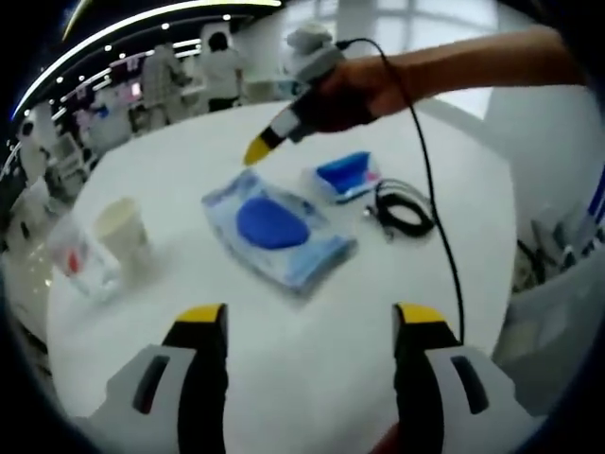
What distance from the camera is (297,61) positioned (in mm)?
171

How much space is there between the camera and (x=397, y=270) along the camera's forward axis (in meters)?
0.228

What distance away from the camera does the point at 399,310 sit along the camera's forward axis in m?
0.097

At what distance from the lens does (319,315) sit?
184 millimetres

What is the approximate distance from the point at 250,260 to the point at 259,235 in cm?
3.7

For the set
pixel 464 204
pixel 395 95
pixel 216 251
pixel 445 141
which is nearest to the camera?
pixel 395 95

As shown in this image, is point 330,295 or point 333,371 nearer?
point 333,371

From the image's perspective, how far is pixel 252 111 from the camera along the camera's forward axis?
2.534 feet

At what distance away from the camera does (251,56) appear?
336.0cm

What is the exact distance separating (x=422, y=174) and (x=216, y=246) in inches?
18.64

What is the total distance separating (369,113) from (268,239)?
194 millimetres

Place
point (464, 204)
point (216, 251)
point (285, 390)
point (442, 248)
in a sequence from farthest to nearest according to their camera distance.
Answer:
point (464, 204) > point (442, 248) > point (216, 251) > point (285, 390)

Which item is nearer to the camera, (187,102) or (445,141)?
(445,141)

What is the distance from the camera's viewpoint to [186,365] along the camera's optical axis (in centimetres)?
5.0

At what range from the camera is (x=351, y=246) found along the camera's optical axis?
0.785 ft

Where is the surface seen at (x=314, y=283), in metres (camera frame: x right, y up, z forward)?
(0.006, -0.065, 0.212)

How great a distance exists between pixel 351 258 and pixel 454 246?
186 mm

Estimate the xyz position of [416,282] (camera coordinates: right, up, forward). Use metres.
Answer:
(0.133, -0.072, 0.215)

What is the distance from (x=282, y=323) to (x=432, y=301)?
0.576 ft

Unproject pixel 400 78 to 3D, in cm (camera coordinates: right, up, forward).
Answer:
(9.3, 14.9, 15.0)

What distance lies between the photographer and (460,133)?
3.830 feet

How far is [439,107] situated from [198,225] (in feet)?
7.958

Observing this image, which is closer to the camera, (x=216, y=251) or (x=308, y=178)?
(x=216, y=251)
